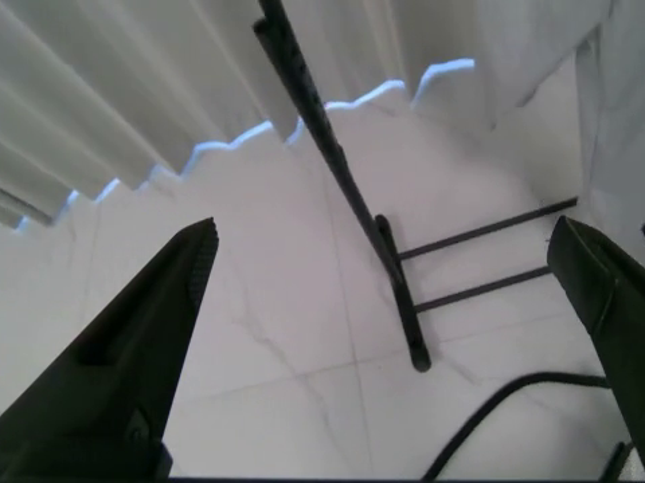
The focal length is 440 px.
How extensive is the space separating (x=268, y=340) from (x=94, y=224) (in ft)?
2.62

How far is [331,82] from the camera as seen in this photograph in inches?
51.55

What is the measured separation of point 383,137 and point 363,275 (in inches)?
17.25

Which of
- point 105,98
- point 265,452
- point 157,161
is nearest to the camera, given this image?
point 265,452

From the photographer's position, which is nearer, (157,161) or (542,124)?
(542,124)

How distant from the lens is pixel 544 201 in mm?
1022

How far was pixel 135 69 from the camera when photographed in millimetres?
1207

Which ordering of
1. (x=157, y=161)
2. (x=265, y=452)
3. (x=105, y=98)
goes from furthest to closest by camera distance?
(x=157, y=161), (x=105, y=98), (x=265, y=452)

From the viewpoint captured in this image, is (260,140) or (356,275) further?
(260,140)

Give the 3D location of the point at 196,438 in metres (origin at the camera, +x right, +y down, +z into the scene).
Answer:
(-0.293, 0.464, 1.042)

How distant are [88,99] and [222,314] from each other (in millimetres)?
690

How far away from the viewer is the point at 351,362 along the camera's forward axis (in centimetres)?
100.3

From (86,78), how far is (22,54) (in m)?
0.14

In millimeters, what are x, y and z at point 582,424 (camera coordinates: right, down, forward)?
(497, 351, 799)

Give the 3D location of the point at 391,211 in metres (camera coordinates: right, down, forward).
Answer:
(0.186, -0.079, 1.152)

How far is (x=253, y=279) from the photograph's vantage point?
1.20 metres

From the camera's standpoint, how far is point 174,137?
140.8 centimetres

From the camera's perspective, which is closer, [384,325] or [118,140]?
[384,325]

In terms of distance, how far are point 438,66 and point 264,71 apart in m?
0.52

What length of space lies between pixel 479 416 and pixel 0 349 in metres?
1.39

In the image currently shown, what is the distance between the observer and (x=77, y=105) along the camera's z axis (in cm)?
122.6

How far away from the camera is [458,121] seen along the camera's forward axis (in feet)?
3.99

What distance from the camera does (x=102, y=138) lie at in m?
1.33
